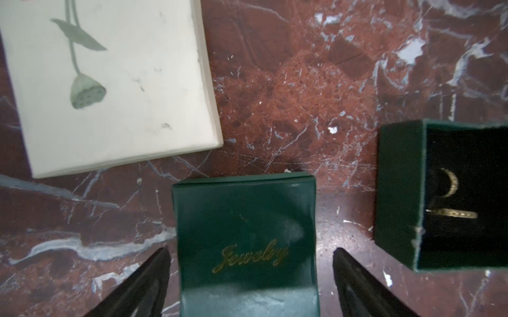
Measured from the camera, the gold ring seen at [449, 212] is 11.5 cm away.
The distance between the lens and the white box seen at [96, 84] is 8.2 cm.
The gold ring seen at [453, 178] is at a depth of 11.2 cm.
